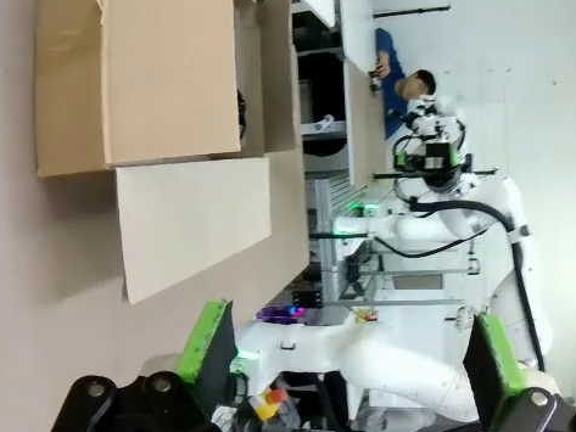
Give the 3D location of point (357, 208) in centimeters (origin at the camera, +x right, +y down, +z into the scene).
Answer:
(37.7, -4.0, 239.3)

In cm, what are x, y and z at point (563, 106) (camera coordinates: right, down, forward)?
(205.9, -82.6, 281.1)

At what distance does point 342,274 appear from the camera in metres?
2.080

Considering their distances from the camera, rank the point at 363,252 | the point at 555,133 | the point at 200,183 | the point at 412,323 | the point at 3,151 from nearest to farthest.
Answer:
the point at 3,151
the point at 200,183
the point at 412,323
the point at 363,252
the point at 555,133

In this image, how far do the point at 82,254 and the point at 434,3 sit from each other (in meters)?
3.327

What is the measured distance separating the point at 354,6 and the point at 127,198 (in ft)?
6.476

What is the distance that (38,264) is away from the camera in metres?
0.392

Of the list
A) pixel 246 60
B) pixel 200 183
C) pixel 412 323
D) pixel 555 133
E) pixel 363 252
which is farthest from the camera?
pixel 555 133

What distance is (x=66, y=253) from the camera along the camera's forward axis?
0.430 m

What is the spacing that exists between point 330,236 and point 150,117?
1.538 m

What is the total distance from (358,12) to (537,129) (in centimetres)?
176.5

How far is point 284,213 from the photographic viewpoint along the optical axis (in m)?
1.034

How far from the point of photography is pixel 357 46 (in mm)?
2005

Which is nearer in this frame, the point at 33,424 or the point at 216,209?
the point at 33,424

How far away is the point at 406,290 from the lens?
2.250m

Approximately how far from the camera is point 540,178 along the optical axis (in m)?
2.955

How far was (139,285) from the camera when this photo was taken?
0.393 metres

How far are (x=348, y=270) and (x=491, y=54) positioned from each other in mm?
2063

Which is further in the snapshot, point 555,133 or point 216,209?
point 555,133

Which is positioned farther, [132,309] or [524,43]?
[524,43]

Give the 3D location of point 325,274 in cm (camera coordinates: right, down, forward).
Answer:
(17.0, 26.6, 199.9)

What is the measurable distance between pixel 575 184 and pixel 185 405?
11.656ft

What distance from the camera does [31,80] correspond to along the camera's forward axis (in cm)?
37.7
